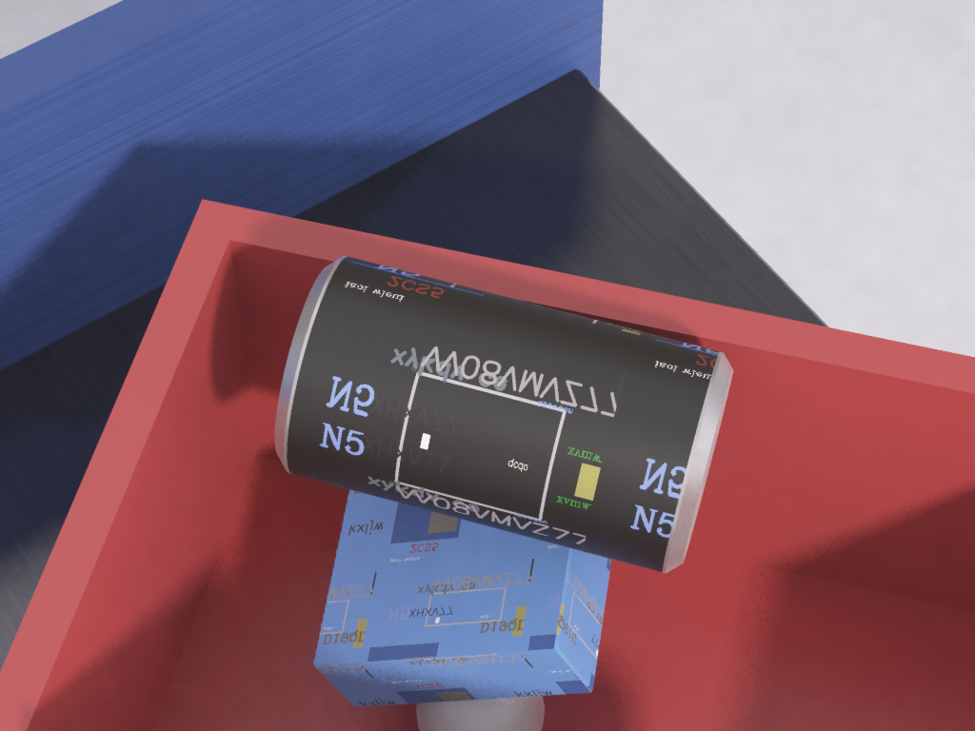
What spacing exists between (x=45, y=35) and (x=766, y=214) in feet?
1.96

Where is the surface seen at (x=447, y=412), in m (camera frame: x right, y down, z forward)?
(-0.011, 0.013, 0.736)

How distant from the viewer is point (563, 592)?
77.0 cm

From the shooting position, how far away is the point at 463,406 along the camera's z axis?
0.73m

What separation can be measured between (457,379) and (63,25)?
1447 millimetres

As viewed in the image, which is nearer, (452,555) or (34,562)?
(452,555)

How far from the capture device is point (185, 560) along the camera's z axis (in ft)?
2.73

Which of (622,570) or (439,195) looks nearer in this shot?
(622,570)

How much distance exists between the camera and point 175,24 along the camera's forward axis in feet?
2.81

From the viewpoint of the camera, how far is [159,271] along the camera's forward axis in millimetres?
942

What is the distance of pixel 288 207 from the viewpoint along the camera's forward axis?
0.96 meters

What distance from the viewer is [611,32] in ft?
6.92

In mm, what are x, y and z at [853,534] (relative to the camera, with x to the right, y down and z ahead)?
(118, 54, 845)

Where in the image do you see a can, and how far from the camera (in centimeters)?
[501,412], 73.4 centimeters

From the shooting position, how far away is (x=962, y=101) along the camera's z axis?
206.5 centimetres

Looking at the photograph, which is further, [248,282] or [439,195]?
[439,195]

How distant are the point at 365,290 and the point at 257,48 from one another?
0.17m

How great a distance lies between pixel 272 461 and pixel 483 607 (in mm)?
145
